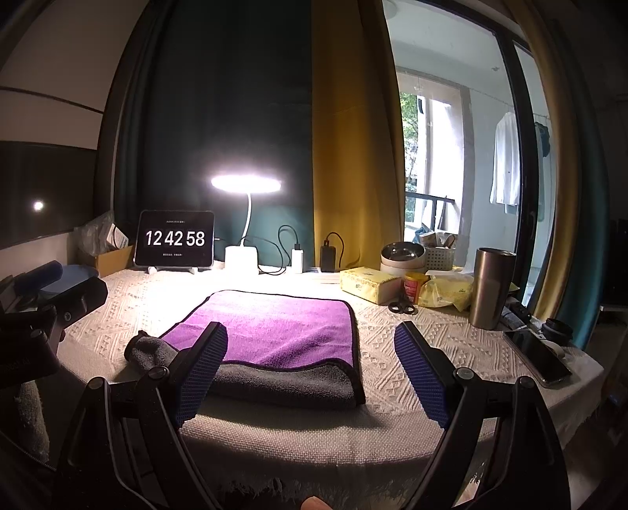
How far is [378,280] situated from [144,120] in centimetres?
89.9

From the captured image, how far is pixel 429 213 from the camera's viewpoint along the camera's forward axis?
92.73 inches

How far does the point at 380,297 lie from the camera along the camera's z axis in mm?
508

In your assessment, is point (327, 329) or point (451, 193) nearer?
point (327, 329)

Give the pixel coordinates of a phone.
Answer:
(538,355)

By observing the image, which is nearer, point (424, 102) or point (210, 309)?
point (210, 309)

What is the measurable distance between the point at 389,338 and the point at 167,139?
0.835 m

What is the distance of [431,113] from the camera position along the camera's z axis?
2.074 m

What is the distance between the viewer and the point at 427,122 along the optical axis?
2.115 meters

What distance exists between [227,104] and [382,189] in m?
0.537

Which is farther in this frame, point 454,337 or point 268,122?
point 268,122

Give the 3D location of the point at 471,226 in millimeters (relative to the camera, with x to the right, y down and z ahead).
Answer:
(1635, -307, 2060)

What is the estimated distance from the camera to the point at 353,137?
612 mm

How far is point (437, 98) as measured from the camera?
73.55 inches

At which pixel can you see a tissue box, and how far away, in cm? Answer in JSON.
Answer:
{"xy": [368, 284], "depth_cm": 52.3}

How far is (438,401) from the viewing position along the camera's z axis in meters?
0.063

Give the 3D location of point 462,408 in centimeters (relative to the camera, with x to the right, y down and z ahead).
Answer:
(4.6, 4.6, 5.1)

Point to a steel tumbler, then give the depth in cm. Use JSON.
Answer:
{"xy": [492, 286], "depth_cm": 35.1}

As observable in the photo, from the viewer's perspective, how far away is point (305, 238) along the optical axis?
71.4cm

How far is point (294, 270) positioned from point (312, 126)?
1.362 ft
